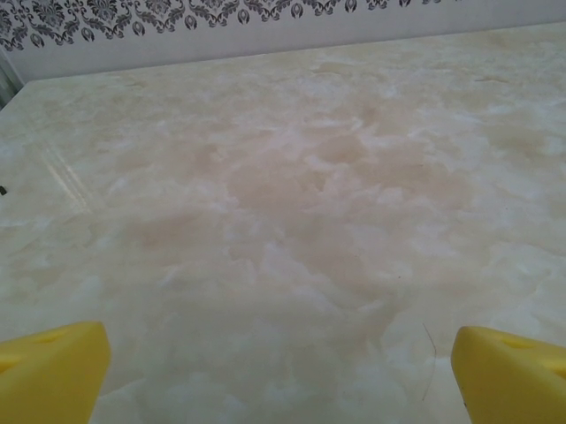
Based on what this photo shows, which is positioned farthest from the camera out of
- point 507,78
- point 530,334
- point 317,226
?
point 507,78

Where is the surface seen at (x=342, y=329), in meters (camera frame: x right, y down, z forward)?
(0.033, 0.058, 0.177)

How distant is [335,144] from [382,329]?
155 millimetres

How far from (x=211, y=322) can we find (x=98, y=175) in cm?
17.3

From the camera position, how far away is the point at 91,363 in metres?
0.086

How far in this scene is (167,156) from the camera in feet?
0.951

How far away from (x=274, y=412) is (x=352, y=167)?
0.172 meters

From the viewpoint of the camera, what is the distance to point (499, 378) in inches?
2.96

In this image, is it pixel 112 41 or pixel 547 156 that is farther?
pixel 112 41

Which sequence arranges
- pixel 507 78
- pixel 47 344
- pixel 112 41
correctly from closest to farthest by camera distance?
pixel 47 344, pixel 507 78, pixel 112 41

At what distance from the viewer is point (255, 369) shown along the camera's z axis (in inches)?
6.59

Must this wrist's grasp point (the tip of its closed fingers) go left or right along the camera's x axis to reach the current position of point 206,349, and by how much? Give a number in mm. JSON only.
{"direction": "left", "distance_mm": 37}

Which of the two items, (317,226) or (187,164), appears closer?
(317,226)

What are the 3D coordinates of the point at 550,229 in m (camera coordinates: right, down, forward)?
(0.163, 0.008, 0.205)

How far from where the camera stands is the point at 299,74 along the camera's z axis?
1.206ft

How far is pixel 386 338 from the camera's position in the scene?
0.171 meters

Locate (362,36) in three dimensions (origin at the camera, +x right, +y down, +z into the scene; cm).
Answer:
(9.9, -20.9, 40.4)

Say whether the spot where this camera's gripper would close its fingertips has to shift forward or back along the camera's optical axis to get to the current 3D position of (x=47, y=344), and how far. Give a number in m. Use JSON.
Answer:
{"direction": "back", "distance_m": 0.017}

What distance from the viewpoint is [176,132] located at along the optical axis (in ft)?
1.027

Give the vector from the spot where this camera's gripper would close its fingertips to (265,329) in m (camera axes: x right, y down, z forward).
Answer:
(-0.007, 0.025, 0.087)

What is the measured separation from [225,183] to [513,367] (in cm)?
21.6

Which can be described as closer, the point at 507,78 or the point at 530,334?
the point at 530,334

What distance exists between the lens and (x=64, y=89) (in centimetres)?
39.7

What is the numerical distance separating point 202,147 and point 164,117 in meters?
0.070

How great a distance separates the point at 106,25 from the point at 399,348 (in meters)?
0.431

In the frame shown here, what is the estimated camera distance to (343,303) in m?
0.186

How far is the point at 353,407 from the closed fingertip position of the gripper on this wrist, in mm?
84
